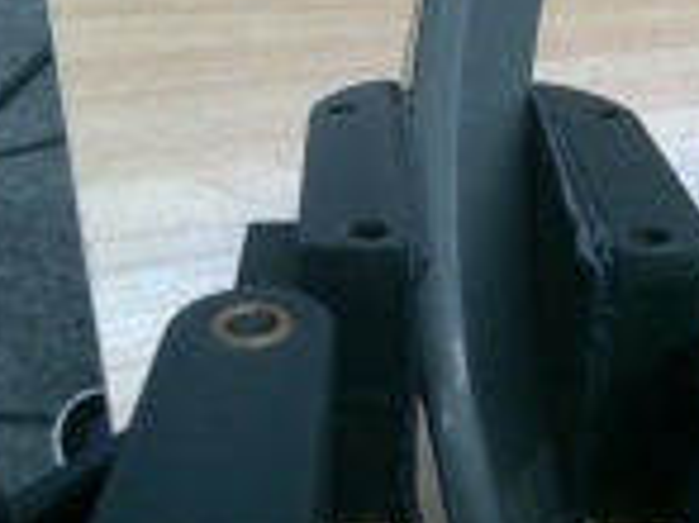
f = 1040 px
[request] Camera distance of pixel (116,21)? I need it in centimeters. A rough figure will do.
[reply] 29 cm
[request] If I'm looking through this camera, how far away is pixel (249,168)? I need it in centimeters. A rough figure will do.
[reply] 29 cm
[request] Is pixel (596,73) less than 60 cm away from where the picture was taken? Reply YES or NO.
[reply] YES
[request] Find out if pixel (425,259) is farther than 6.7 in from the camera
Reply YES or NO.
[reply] NO
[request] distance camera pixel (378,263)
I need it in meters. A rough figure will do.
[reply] 0.08 m
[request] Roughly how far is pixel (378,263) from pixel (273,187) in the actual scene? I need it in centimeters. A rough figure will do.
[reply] 21 cm
